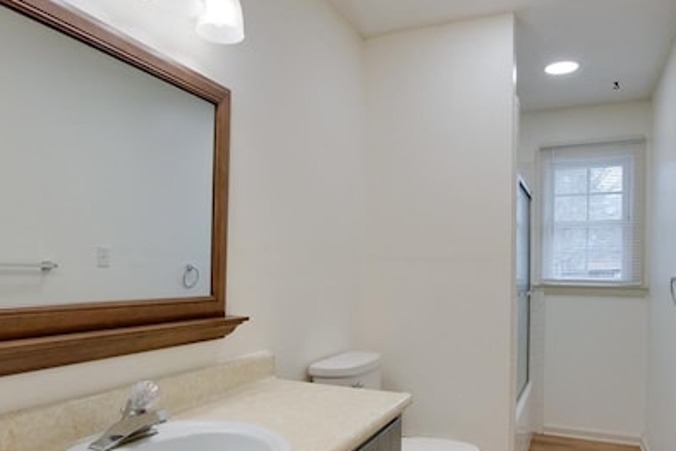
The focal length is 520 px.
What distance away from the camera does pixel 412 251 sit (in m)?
2.66

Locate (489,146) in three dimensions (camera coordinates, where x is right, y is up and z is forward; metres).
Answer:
(0.72, 0.36, 2.52)

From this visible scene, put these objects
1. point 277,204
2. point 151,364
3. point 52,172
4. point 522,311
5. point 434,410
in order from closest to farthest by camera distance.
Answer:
point 52,172 → point 151,364 → point 277,204 → point 434,410 → point 522,311

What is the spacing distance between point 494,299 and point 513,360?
1.06ft

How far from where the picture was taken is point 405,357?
262 cm

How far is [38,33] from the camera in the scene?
46.0 inches

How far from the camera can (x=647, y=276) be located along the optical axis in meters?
3.58

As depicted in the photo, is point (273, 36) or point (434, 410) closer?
point (273, 36)

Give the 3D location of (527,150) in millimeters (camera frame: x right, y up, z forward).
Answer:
(1436, 555, 4008)

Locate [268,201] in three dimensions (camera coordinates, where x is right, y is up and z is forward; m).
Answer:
(-0.26, 0.08, 1.95)

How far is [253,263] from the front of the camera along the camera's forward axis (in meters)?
1.84

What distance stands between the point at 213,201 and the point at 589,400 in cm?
334

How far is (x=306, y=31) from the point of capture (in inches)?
90.0

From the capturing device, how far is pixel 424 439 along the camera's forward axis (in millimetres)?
2355

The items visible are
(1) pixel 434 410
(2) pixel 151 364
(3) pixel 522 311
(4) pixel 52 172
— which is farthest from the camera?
(3) pixel 522 311

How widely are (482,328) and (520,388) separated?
2.91 feet

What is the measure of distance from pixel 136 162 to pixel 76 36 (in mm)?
315

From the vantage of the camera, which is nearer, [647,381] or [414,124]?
[414,124]

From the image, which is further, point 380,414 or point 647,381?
point 647,381

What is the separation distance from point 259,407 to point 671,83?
2.73 metres

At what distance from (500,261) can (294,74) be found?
1260mm

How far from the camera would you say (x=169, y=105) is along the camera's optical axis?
4.95 feet

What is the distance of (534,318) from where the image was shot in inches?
147
